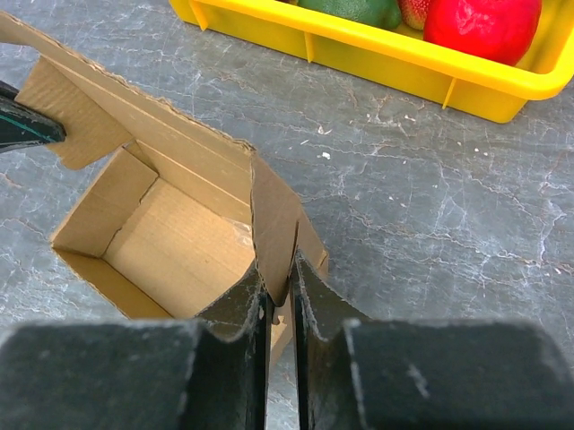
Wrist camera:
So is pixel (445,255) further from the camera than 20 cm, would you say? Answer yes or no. yes
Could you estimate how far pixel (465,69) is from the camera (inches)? 9.0 in
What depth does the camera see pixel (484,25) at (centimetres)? 23.4 cm
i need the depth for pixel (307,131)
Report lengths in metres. 0.305 m
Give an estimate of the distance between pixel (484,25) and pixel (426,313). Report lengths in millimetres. 200 mm
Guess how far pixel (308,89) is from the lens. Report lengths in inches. 12.6 in
